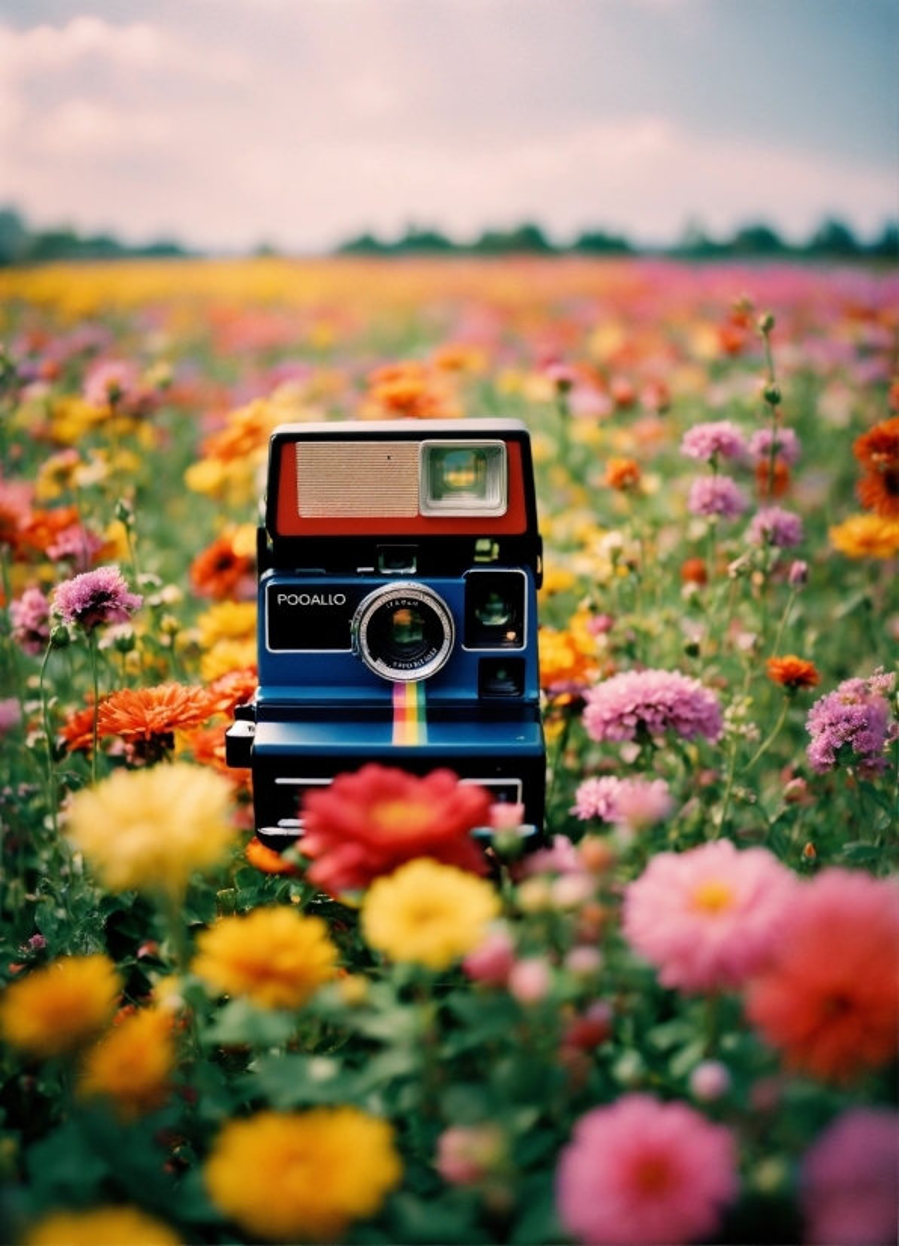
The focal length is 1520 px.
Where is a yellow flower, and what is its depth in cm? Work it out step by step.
Pixel: (302, 1172)
Edge pixels: (207, 1184), (398, 1160)
Size in pixels = √((398 - 207)² + (1184 - 1160)²) = 193 px
Real size ≈ 4.8 cm
Depth = focal length × real size / size in pixels = 1520 × 4.8 / 193 = 37.8 cm
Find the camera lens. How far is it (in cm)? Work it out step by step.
Pixel: (403, 632)
Edge pixels: (353, 623), (451, 640)
Size in pixels = √((451 - 353)² + (640 - 623)²) = 99 px
Real size ≈ 3.6 cm
Depth = focal length × real size / size in pixels = 1520 × 3.6 / 99 = 55.3 cm
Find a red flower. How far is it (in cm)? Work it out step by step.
Pixel: (389, 825)
Edge pixels: (302, 839), (489, 809)
Size in pixels = √((489 - 302)² + (839 - 809)²) = 189 px
Real size ≈ 5.4 cm
Depth = focal length × real size / size in pixels = 1520 × 5.4 / 189 = 43.4 cm
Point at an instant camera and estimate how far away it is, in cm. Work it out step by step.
Pixel: (395, 613)
Edge pixels: (299, 836), (426, 423)
Size in pixels = √((426 - 299)² + (836 - 423)²) = 432 px
Real size ≈ 16.0 cm
Depth = focal length × real size / size in pixels = 1520 × 16.0 / 432 = 56.3 cm
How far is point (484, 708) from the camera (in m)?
0.557
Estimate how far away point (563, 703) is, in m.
0.627
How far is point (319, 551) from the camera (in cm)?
57.3
